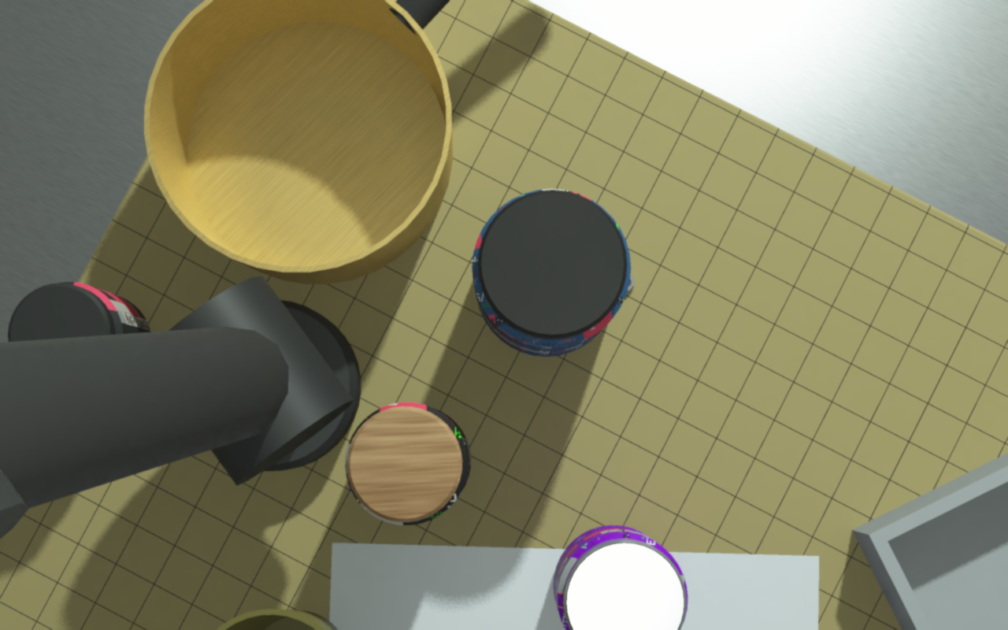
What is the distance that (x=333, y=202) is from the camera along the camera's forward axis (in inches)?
37.38

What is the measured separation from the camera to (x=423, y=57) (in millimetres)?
907

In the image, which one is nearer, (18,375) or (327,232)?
(18,375)

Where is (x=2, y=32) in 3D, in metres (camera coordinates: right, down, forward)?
(-0.587, -0.330, 1.828)

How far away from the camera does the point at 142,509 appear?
0.939 m

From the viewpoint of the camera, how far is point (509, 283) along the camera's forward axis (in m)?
0.818

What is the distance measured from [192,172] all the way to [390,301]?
0.144m

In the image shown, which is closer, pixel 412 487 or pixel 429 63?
pixel 412 487

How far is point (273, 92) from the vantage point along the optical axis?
0.955m

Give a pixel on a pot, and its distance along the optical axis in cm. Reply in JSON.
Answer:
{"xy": [302, 132], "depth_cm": 95.3}

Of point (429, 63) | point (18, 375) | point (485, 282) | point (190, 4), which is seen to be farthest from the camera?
point (190, 4)

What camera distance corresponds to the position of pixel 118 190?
1814mm

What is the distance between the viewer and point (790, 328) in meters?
0.947

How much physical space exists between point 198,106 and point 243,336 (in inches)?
9.13

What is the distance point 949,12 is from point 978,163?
0.180 meters

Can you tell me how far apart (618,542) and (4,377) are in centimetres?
42.6

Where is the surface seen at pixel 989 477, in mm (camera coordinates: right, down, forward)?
(279, 93, 896)

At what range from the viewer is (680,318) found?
3.110 feet
